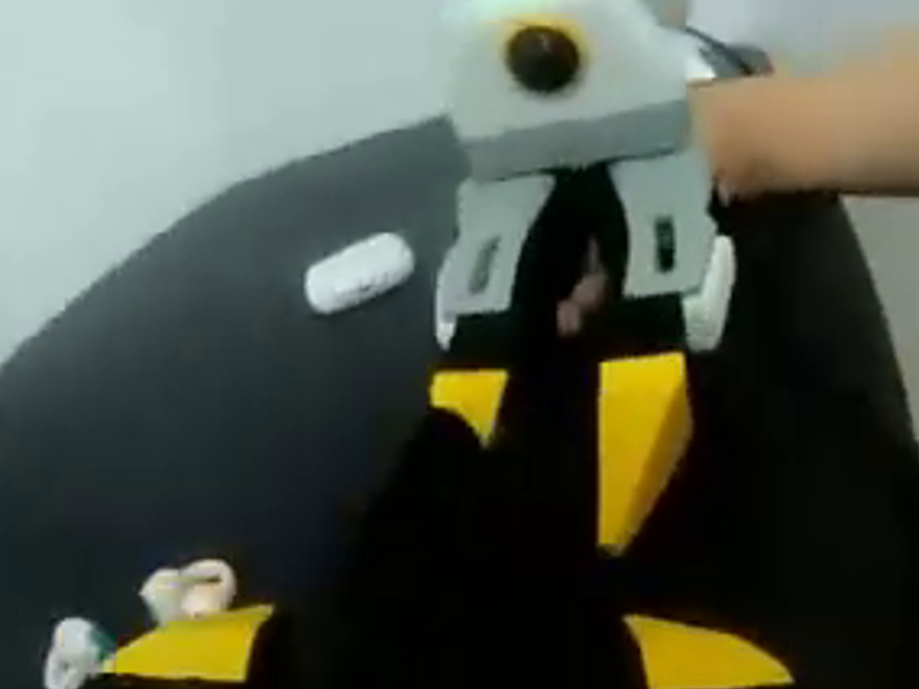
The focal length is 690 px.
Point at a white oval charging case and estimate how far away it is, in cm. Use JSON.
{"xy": [357, 273], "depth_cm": 34.7}
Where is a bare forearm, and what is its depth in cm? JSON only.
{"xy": [894, 114], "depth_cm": 24.1}
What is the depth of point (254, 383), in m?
0.32
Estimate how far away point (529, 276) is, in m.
0.20
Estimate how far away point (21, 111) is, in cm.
61.6
